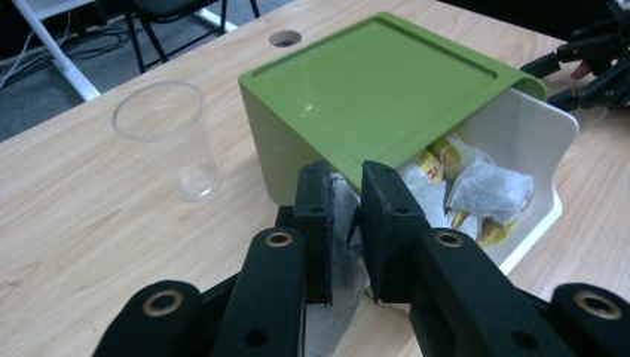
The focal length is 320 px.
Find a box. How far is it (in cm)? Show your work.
Position in the image: (355, 100)
Endpoints: (243, 92), (565, 151)
Span in pixels = sqrt((565 - 243)^2 + (151 - 92)^2) = 327 px
Actual span: about 20.7 cm
Depth = focal length * actual span / span in pixels = 320 * 20.7 / 327 = 20.3 cm
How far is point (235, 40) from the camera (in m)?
0.488
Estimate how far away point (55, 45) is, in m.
1.428
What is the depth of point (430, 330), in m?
0.070
